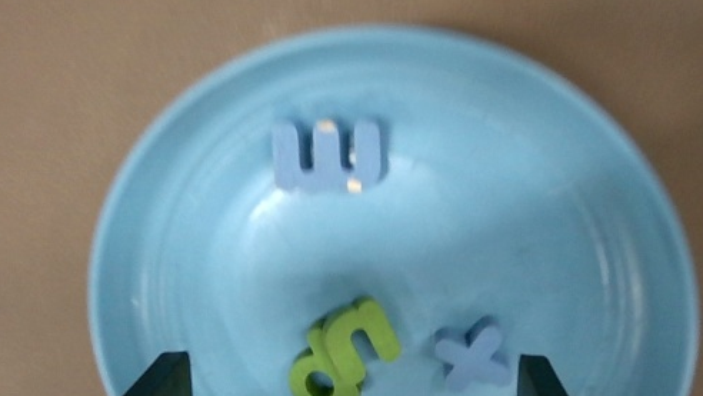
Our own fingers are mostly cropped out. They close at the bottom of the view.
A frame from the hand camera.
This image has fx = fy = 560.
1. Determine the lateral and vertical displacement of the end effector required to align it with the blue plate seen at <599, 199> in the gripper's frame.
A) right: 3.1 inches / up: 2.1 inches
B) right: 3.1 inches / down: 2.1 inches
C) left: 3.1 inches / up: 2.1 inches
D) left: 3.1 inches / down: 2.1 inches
A) right: 3.1 inches / up: 2.1 inches
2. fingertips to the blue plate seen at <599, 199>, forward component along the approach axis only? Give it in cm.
2.1 centimeters
